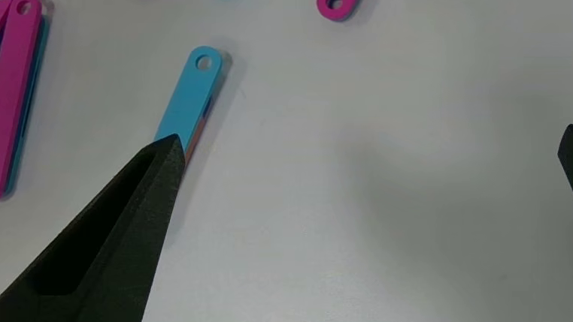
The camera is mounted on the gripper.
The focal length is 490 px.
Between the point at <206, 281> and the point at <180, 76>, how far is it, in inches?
4.5

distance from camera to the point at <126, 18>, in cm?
31.1

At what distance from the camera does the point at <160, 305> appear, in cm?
27.3

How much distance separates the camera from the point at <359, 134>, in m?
0.264

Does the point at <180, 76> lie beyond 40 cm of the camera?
no

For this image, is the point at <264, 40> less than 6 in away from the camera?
no

